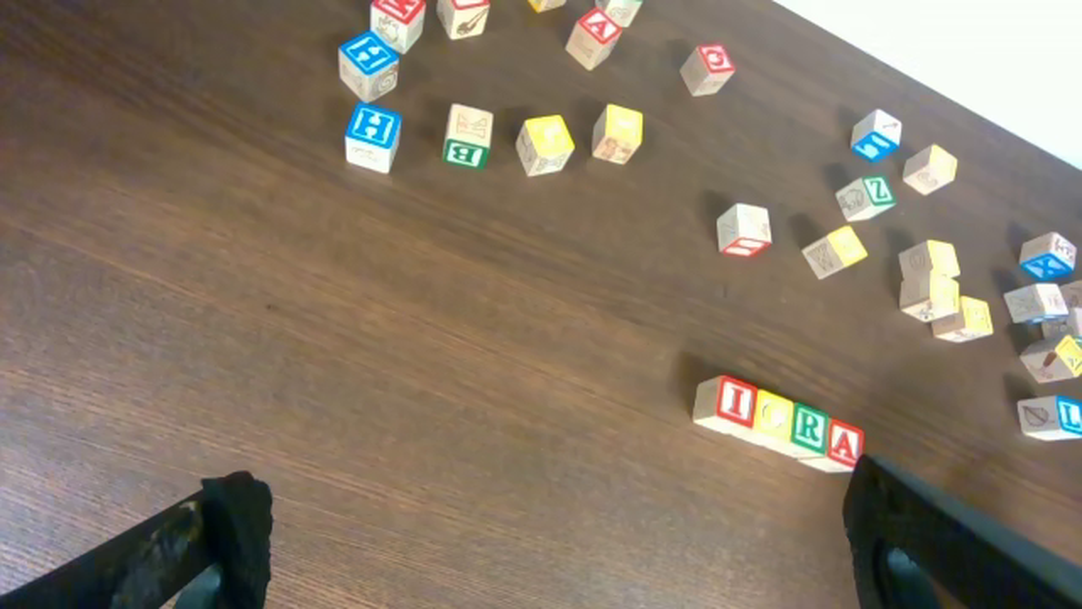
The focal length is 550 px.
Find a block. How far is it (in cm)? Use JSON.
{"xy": [366, 56], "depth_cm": 37.8}
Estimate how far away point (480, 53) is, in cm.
44.7
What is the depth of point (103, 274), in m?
0.315
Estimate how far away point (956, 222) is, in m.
0.554
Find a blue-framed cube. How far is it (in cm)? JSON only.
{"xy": [374, 132], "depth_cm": 36.2}
